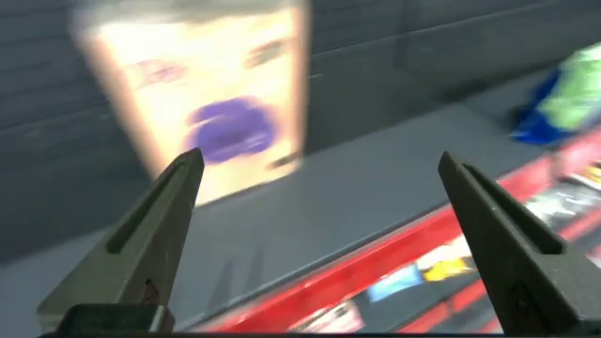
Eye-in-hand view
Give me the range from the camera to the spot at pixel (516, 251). 80 millimeters or so.
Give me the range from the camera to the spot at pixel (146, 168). 383 millimeters or so.
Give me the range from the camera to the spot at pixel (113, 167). 386 millimeters or so.
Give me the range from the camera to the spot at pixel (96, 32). 202 millimeters or so.
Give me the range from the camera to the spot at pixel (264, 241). 303 millimeters or so.
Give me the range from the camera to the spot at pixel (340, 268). 289 millimeters or so.
